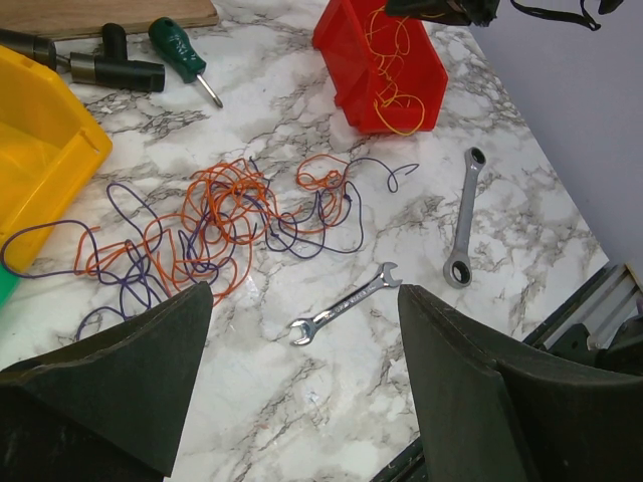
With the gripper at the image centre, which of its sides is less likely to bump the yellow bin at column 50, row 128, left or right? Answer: Right
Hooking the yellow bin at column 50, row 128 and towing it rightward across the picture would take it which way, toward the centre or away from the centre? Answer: Toward the centre
